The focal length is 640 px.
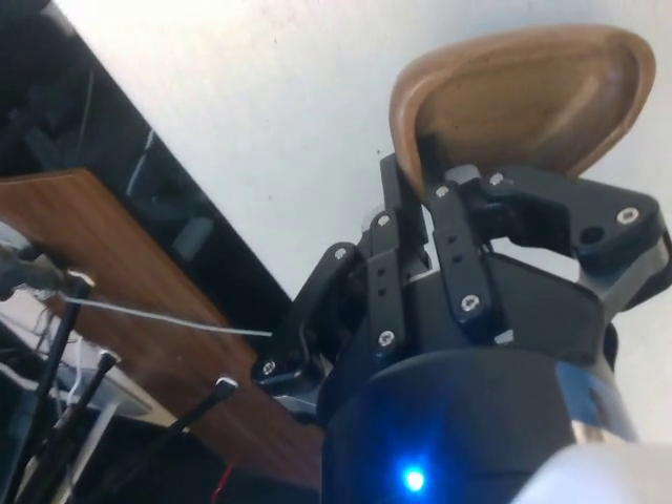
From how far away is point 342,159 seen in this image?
42.4 cm

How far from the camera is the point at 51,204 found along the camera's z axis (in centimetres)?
73.2

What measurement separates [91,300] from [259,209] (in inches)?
20.07

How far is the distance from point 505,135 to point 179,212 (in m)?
0.54

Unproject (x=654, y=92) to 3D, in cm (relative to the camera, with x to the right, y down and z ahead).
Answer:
(14.8, -8.0, 30.1)

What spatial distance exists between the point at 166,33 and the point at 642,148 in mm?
283

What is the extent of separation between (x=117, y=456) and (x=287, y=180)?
1.11 m

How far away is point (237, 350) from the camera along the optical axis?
846mm

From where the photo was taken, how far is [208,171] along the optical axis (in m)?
0.50

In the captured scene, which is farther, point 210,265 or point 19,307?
point 19,307

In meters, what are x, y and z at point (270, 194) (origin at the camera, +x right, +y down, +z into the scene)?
(-0.052, -0.053, 0.489)

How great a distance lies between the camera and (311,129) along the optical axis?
0.41 m

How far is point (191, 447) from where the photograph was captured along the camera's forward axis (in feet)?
4.48

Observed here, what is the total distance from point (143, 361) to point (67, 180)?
0.45m

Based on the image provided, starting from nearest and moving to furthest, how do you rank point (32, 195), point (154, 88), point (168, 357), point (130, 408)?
point (154, 88) < point (32, 195) < point (168, 357) < point (130, 408)

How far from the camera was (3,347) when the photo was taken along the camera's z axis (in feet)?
4.61

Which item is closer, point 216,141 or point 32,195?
point 216,141

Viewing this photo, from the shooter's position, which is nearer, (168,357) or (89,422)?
(168,357)

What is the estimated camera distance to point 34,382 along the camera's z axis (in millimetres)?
1599

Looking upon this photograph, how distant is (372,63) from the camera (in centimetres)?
35.4

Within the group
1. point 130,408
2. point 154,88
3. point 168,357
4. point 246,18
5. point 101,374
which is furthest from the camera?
point 130,408

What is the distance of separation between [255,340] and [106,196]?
0.883 feet

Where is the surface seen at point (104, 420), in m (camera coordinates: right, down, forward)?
(-0.498, 0.335, 1.368)
